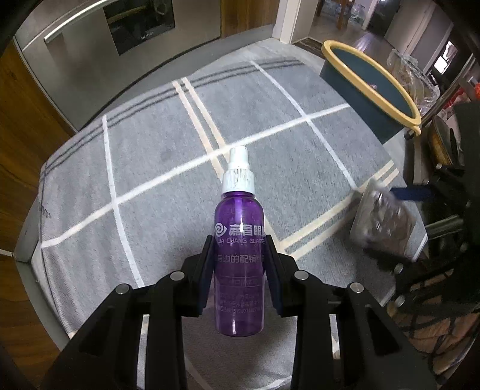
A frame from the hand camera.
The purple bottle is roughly 1 in across.
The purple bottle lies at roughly 4 in from the camera.
